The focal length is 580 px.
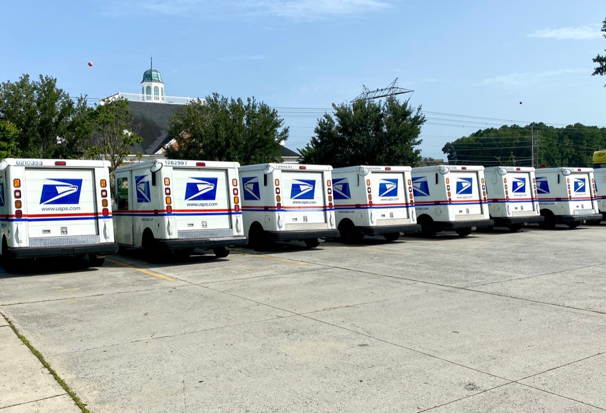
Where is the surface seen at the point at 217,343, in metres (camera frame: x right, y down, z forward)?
(-1.02, 1.64, 6.94)

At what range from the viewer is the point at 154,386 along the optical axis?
5.49 m

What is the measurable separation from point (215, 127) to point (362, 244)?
1606 cm

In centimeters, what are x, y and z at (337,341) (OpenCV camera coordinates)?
(41, 161, 697)

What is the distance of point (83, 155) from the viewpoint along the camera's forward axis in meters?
34.3

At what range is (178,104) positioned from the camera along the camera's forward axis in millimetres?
62965

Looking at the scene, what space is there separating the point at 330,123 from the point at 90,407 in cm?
3056

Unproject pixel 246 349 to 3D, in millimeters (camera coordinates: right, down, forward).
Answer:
(-645, 1640, 6655)

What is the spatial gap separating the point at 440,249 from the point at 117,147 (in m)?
26.4

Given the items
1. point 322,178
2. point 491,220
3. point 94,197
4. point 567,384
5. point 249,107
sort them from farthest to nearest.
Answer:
point 249,107 → point 491,220 → point 322,178 → point 94,197 → point 567,384

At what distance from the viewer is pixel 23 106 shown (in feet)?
101

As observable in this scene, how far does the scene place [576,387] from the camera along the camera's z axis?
205 inches

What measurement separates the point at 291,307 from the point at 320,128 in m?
26.5

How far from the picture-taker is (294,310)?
8.74m

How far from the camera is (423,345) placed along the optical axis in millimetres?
6682

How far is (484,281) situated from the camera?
1095 cm

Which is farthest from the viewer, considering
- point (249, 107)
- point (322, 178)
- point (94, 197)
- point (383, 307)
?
point (249, 107)

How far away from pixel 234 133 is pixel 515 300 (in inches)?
984

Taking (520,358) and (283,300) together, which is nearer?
(520,358)

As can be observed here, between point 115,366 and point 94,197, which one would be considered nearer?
point 115,366

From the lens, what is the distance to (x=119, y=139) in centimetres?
3725

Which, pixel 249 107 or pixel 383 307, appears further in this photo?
pixel 249 107

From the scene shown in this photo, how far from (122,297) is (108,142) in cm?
2905
